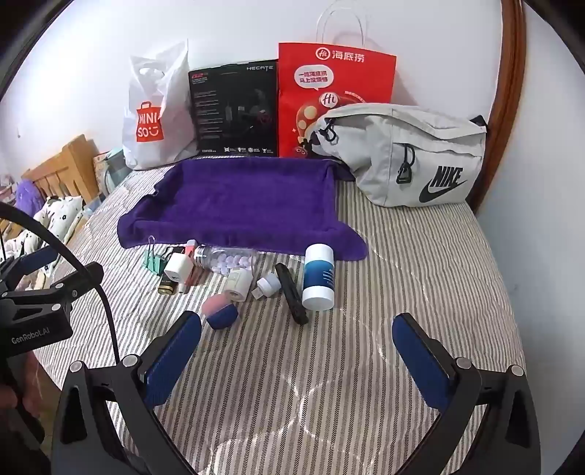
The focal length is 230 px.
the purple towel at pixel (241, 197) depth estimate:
38.9 centimeters
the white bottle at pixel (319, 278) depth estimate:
24.6 centimeters
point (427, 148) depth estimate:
31.4 centimeters
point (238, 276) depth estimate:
25.2 centimeters
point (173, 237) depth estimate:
31.0 centimeters
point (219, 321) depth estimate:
22.3 centimeters
